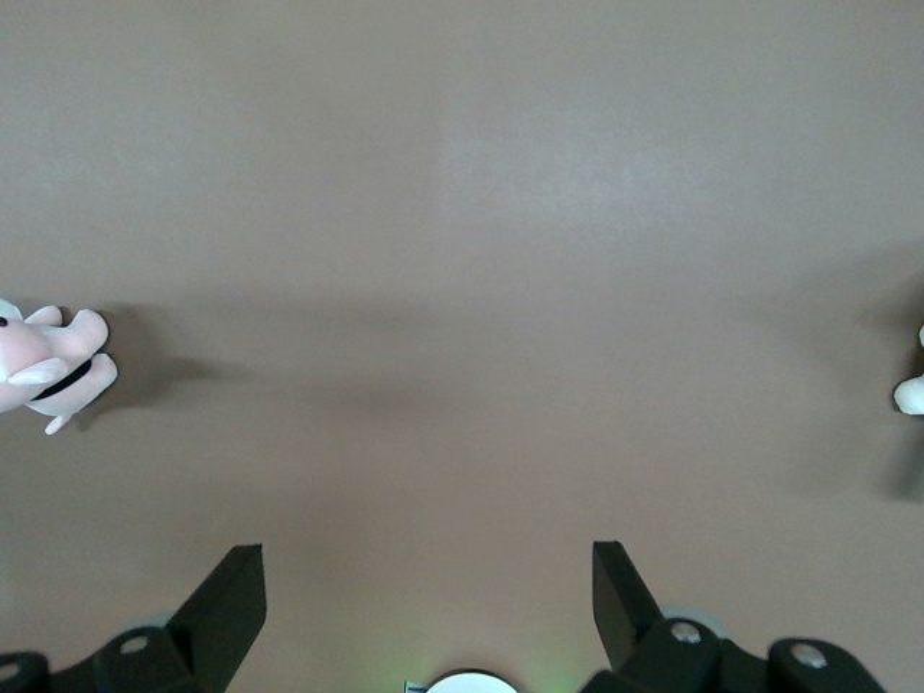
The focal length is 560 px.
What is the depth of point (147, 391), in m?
0.645
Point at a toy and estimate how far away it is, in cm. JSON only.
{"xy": [52, 368], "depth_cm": 52.7}
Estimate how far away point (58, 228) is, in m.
0.609
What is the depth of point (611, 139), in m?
0.571
